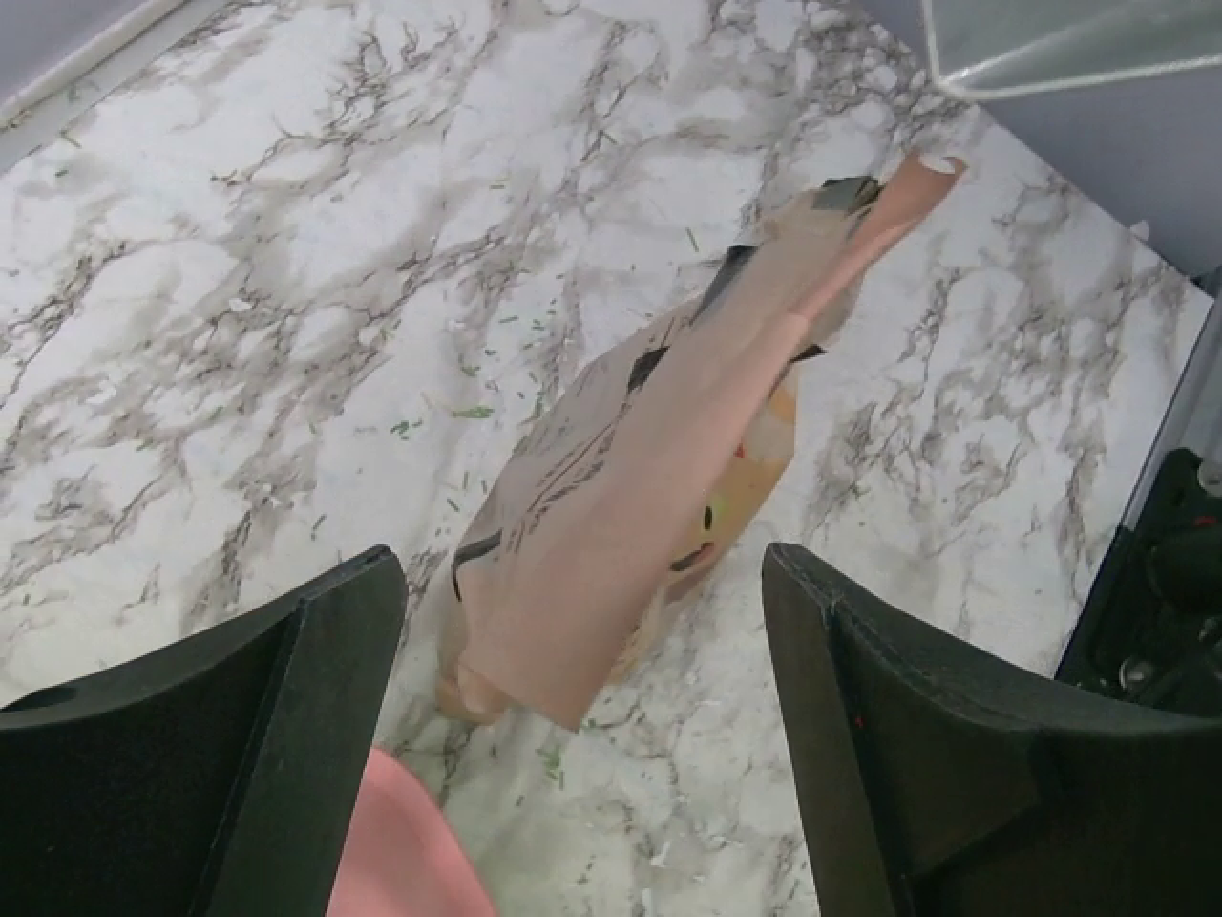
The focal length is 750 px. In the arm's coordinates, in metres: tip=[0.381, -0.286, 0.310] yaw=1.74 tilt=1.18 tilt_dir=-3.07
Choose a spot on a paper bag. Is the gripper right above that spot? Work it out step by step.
Paper bag: pixel (642, 476)
Spot straight below the gripper: (563, 577)
Error right in the picture ≈ 0.017 m
Error up in the picture ≈ 0.023 m
Picture right, in the arm's axes = (cos(yaw), sin(yaw)) = (cos(1.74), sin(1.74)) = (-0.168, 0.986)
Picture up, in the arm's axes = (-sin(yaw), cos(yaw)) = (-0.986, -0.168)
Move = error right × picture right + error up × picture up = 0.017 × (-0.168, 0.986) + 0.023 × (-0.986, -0.168) = (-0.026, 0.013) m
New position = tip + move = (0.381, -0.286) + (-0.026, 0.013) = (0.355, -0.273) m
Distance to move = √((-0.026)² + 0.013²) = 0.029 m
Lined up (within 0.02 m)? 0.029 ≥ 0.02, so no
